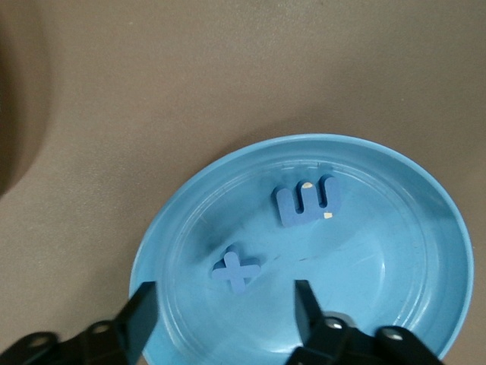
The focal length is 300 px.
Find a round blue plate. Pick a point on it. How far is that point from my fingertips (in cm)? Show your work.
Where the fingertips would meet: pixel (225, 290), depth ≈ 16.4 cm
Round blue plate: pixel (425, 228), depth ≈ 17.6 cm
Ahead = object depth - fingertip depth = 17.6 - 16.4 = 1.2 cm
Right of the fingertips ≈ 12.0 cm
Down from the fingertips ≈ -3.3 cm
Distance = √(ahead² + right² + down²) = √(1.2² + 12.0² + (-3.3)²) = 12.5 cm
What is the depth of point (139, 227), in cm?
17.8
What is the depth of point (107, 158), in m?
0.167
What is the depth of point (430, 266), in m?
0.182
